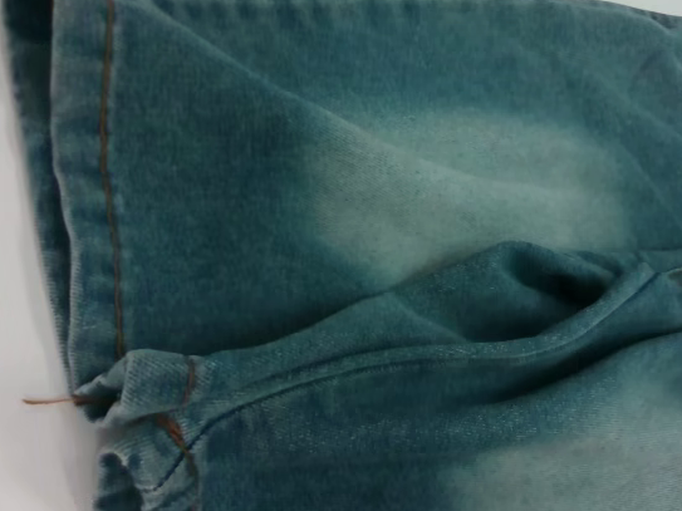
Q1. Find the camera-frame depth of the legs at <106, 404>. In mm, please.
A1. That's 200 mm.

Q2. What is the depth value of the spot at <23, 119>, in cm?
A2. Estimated at 22.4 cm.

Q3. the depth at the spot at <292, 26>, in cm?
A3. I'd say 28.1 cm.

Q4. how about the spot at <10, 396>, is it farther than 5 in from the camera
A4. Yes.

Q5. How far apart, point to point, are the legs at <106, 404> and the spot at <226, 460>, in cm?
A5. Around 3.5 cm.

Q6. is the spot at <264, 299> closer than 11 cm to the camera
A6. No.

